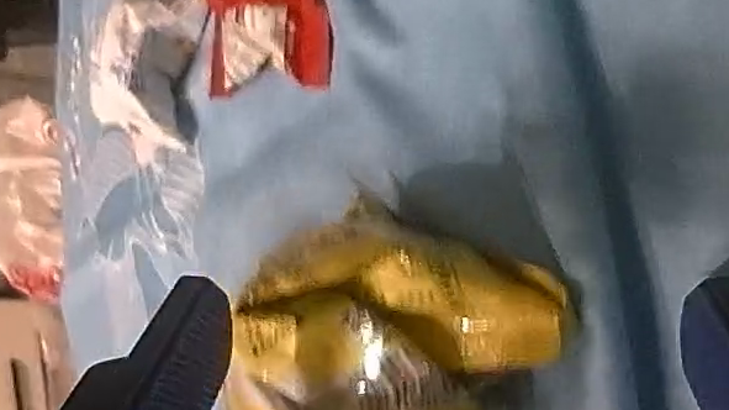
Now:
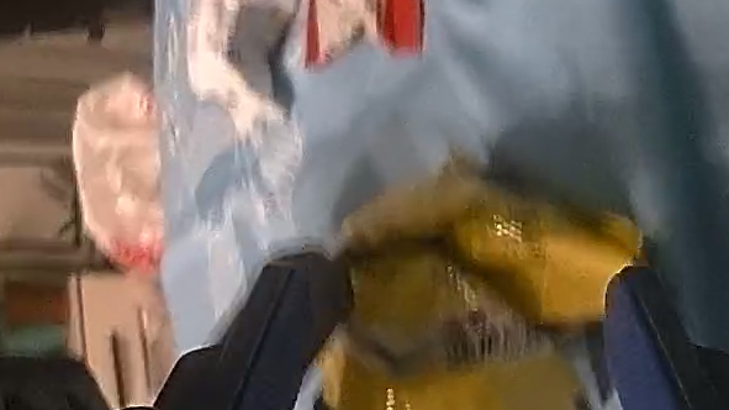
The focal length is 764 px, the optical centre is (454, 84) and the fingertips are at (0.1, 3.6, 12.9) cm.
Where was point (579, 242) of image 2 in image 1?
[497, 290]
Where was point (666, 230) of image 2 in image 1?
[590, 277]
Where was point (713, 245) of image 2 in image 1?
[637, 292]
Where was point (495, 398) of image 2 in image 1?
out of view
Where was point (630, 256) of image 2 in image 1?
[553, 303]
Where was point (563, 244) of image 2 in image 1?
[481, 291]
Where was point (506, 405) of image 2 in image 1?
out of view
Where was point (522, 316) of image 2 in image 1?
[438, 366]
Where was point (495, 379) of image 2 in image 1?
out of view
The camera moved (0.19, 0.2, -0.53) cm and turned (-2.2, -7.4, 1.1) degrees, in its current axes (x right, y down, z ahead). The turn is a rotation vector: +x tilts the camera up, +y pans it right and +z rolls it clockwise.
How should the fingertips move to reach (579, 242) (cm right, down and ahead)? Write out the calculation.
Same point in image 1: (497, 290)
Lens distortion: too large to triangulate
Depth by eye: about 14.3 cm
Right of the camera = (x - centre x) * depth / focal length = (579 - 454) * 14.3 / 764 = 2.3 cm
Down from the camera = (y - centre y) * depth / focal length = (242 - 84) * 14.3 / 764 = 3.0 cm
Offset = (right, down, depth) - fingertips = (2.3, 3.0, 14.3) - (0.1, 3.6, 12.9) = (2.2, -0.6, 1.4) cm
Is that point where the fingertips would close? maybe
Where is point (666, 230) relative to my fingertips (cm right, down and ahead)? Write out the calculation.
Same point in image 1: (590, 277)
Lens distortion: too large to triangulate
Depth by eye: about 13.7 cm
Right of the camera: about 4.0 cm
Down from the camera: about 2.7 cm
Offset = (right, down, depth) - fingertips = (4.0, 2.7, 13.7) - (0.1, 3.6, 12.9) = (3.9, -0.9, 0.8) cm
Is that point where the fingertips would close? maybe
